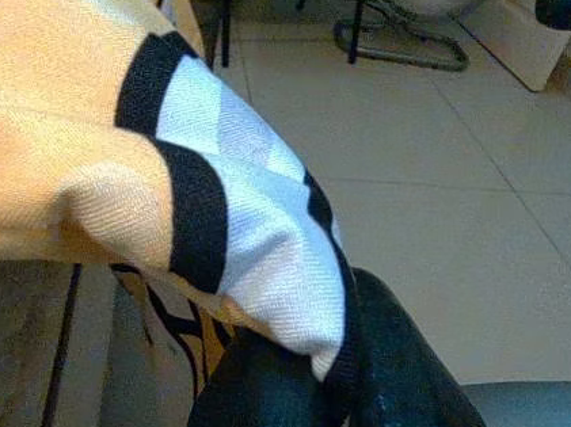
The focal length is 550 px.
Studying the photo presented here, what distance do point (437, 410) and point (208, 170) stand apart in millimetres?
38

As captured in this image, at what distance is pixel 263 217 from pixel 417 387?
26 mm

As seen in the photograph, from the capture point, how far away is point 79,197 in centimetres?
6.2

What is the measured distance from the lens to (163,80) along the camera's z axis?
0.08m

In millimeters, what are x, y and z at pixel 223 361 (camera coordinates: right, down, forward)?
(-8, 19, 71)

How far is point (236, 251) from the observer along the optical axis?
6.2 centimetres

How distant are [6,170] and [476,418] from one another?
64 millimetres

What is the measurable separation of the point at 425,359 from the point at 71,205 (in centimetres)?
4.7

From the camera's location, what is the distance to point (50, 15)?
0.09 m

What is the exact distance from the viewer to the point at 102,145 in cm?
6.3

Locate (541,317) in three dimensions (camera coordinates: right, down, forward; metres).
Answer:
(0.408, 0.168, 0.887)

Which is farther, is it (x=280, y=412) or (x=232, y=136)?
(x=232, y=136)

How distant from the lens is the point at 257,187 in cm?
6.6

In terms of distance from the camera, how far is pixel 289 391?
0.202 feet

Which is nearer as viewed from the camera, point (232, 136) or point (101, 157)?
point (101, 157)

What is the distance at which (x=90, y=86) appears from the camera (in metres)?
0.08

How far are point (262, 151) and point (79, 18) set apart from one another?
0.113 ft

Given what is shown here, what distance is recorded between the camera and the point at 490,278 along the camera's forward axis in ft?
3.06

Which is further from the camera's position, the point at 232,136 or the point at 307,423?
the point at 232,136

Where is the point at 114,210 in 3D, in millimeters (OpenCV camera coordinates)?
(-19, 0, 61)

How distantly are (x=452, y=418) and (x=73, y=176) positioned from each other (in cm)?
5.1
